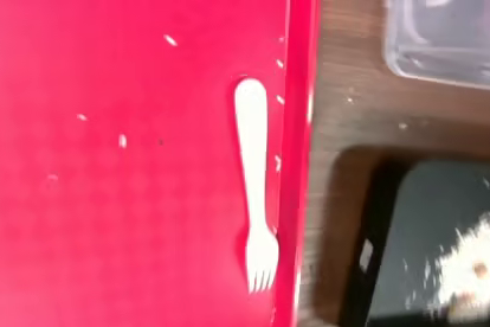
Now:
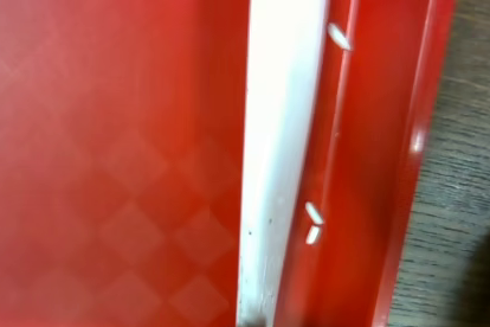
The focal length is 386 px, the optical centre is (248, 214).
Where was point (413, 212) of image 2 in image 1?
[311, 155]
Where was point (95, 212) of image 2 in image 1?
[206, 170]
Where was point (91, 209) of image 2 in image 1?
[205, 169]
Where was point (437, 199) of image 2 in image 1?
[318, 150]
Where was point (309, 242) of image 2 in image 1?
[278, 171]
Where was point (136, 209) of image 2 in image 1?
[220, 166]
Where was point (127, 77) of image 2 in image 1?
[216, 121]
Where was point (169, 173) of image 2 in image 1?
[231, 152]
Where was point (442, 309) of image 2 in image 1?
[325, 190]
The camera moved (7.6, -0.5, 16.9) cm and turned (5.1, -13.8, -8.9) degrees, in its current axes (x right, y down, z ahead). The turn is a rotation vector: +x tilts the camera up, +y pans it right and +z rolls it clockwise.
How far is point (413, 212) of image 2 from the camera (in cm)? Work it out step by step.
Same point in image 1: (311, 155)
Lens distortion: small
With the camera's turn undone = (311, 155) rotated by (-5.1, 13.8, 8.9) degrees = (418, 205)
Disparity in y = 205 − 212 = -7 px, too small to triangulate
Estimated depth ≈ 10.2 cm
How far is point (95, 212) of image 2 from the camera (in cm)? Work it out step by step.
Same point in image 1: (206, 170)
Lens distortion: small
With the camera's turn undone = (206, 170) rotated by (-5.1, 13.8, 8.9) degrees = (304, 206)
Disparity in x = 304 − 95 = 209 px
Pixels from centre = 304 − 248 = 56 px
Depth = (focal length × move right − pixels from centre × move ahead) ÷ disparity = (386 × 7.6 − 56 × 16.9) ÷ 209 = (2933.6 − 946.4) ÷ 209 = 1987.2 ÷ 209 = 9.5 cm
